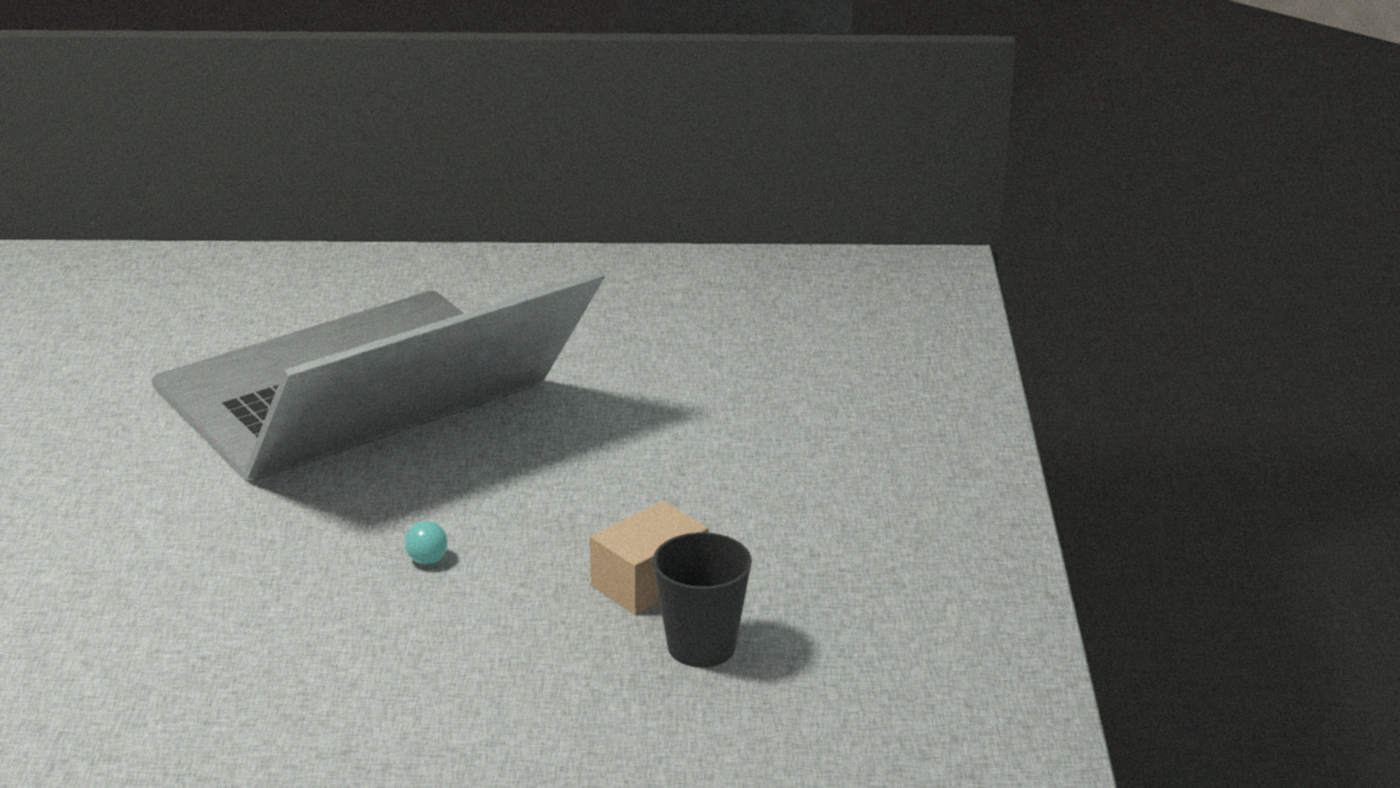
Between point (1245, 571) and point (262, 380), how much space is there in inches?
58.23

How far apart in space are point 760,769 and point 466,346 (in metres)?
0.560

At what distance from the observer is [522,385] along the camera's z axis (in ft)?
8.006

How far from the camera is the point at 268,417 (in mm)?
2190

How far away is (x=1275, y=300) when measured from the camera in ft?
12.920

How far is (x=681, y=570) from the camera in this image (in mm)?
2065

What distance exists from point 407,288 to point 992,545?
0.783m

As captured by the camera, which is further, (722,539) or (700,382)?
(700,382)

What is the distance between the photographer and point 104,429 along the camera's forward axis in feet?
7.800

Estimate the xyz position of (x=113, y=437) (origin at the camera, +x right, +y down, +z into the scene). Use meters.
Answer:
(-0.587, 0.044, 2.364)

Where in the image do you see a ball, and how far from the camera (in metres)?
[426, 542], 2.152 metres

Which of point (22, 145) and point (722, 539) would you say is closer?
point (722, 539)

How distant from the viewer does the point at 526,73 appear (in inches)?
103.59

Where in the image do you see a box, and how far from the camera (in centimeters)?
(634, 554), 209.6 centimeters

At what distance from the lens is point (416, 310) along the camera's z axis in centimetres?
257.1

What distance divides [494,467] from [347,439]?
0.486 feet

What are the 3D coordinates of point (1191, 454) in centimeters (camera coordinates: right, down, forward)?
(73.2, 9.0, 352.0)

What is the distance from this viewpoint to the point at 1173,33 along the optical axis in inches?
194.94

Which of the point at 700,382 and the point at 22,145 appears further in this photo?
the point at 22,145
